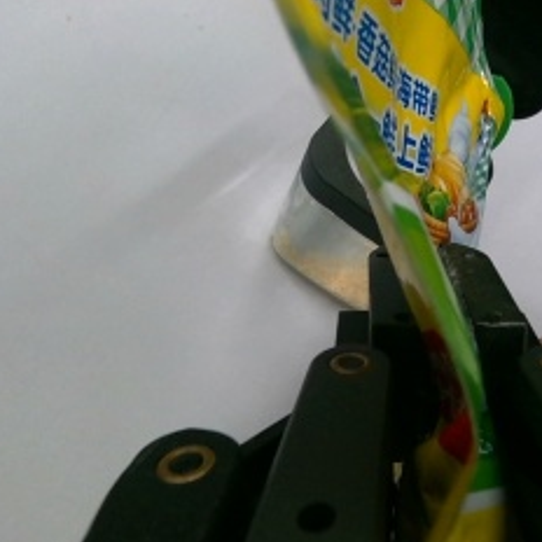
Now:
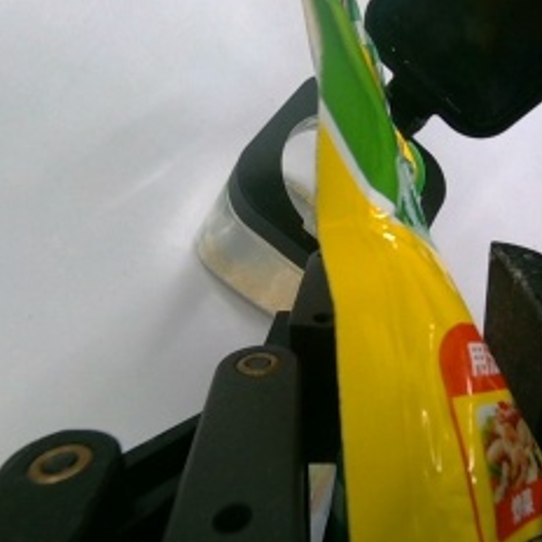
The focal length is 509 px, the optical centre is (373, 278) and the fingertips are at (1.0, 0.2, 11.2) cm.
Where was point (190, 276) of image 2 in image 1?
[267, 268]
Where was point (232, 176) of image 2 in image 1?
[304, 161]
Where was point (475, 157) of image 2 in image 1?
[520, 160]
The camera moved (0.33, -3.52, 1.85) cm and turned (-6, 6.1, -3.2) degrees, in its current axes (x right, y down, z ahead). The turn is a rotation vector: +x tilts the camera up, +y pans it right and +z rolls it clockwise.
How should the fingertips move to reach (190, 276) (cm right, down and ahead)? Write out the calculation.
In image 1: (267, 268)
Lens distortion: small
Corrected for the turn = (267, 268) rotated by (6, -6.1, 3.2) degrees = (210, 206)
Shift in y = 206 - 276 = -70 px
Pixels from centre = 206 - 278 = -72 px
Depth = (focal length * move down - pixels from centre * move ahead) / shift = (509 * (-3.52) - (-72) * 1.85) / (-70) = (-1791.68 - (-133.2)) / (-70) = -1658.48 / (-70) = 23.7 cm
Right of the camera = (x - centre x) * depth / focal length = (190 - 373) * 23.7 / 509 = -8.5 cm
Down from the camera = (y - centre y) * depth / focal length = (276 - 278) * 23.7 / 509 = -0.1 cm
Offset = (right, down, depth) - fingertips = (-8.5, -0.1, 23.7) - (1.0, 0.2, 11.2) = (-9.5, -0.3, 12.5) cm
Between the fingers? no
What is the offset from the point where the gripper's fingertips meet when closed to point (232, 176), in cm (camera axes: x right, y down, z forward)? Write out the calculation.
In image 1: (304, 161)
Lens distortion: small
Corrected for the turn = (304, 161) rotated by (6, -6.1, 3.2) degrees = (253, 95)
Shift in y = 95 - 176 = -81 px
Pixels from centre = 95 - 278 = -183 px
Depth = (focal length * move down - pixels from centre * move ahead) / shift = (509 * (-3.52) - (-183) * 1.85) / (-81) = (-1791.68 - (-338.55)) / (-81) = -1453.13 / (-81) = 17.9 cm
Right of the camera = (x - centre x) * depth / focal length = (232 - 373) * 17.9 / 509 = -5.0 cm
Down from the camera = (y - centre y) * depth / focal length = (176 - 278) * 17.9 / 509 = -3.6 cm
Offset = (right, down, depth) - fingertips = (-5.0, -3.6, 17.9) - (1.0, 0.2, 11.2) = (-6.0, -3.8, 6.7) cm
Between the fingers? no
